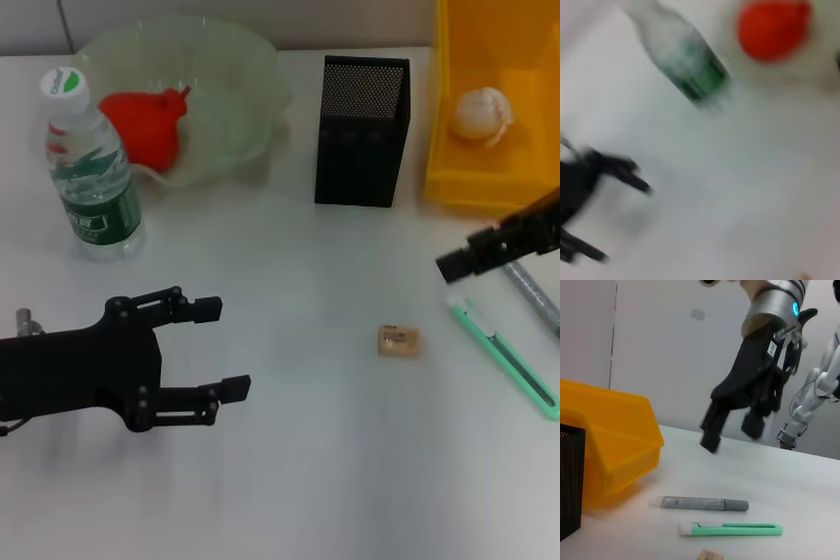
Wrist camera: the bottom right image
From the lens, the glue at 699,504 is about 0.452 m away.
Going straight from point 644,408 to the yellow bin at 609,431 covers 0.071 m.
The estimated depth of point 692,506 from the camera is 0.450 m.
In camera coordinates, the yellow bin at 609,431 has a depth of 0.526 m.
Point 609,415 and point 836,353 differ in depth, and the closer of them is point 609,415.
The range from the camera to point 685,314 is 0.804 m.
The camera's distance to point 644,408 is greater than its distance to point 790,534 by 0.068 m.
